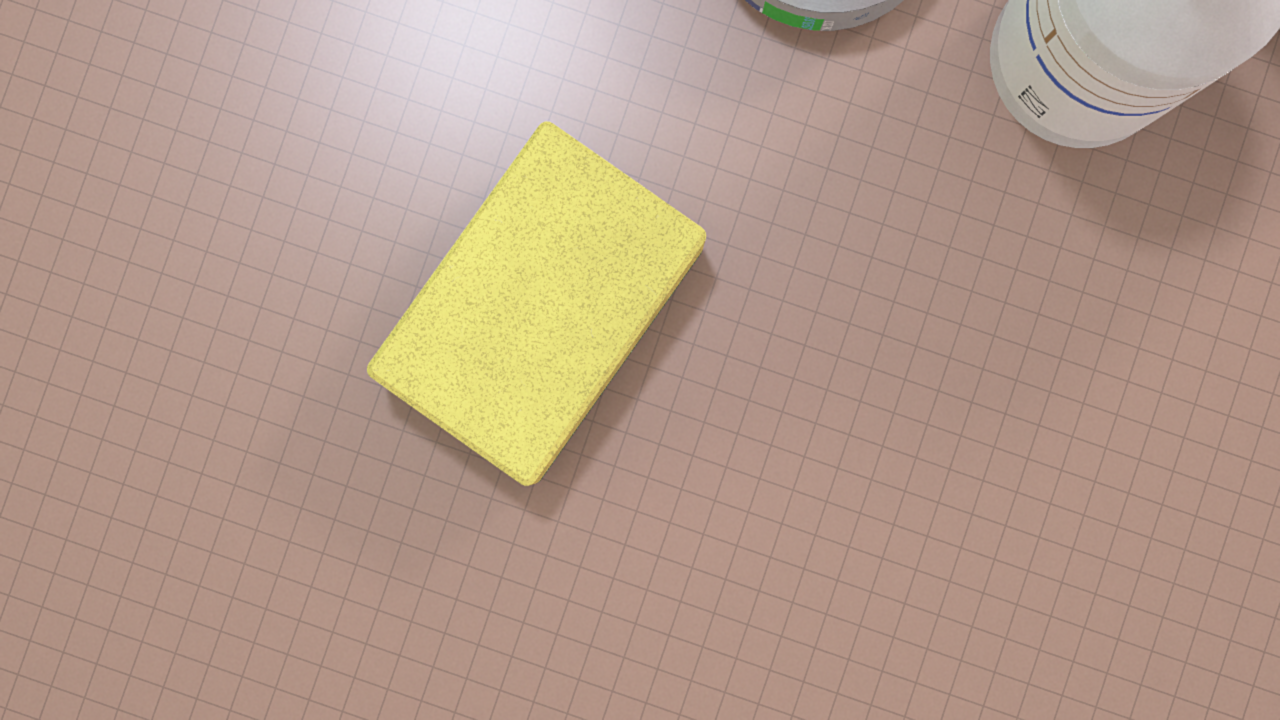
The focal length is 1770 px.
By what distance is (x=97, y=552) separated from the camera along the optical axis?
63.0 cm

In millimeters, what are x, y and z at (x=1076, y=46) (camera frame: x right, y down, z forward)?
(132, -95, 537)

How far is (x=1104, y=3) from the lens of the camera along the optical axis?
20.12 inches

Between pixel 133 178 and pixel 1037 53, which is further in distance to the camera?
pixel 133 178

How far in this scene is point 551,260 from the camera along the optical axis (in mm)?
596

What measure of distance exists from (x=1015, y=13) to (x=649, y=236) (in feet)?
0.473

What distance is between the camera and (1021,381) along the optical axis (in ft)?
2.075

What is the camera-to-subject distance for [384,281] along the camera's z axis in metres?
0.635

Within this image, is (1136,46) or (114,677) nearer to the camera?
(1136,46)

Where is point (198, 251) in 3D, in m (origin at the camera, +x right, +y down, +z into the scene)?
(-0.158, -0.039, 0.636)

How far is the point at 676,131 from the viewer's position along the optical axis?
2.092ft

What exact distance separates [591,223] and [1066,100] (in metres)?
0.162

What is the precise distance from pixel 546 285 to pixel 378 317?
74 mm

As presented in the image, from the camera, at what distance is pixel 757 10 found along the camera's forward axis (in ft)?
2.085

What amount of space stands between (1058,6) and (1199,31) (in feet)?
0.161

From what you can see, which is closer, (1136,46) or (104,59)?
(1136,46)

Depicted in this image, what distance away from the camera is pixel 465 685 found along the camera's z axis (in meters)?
0.627
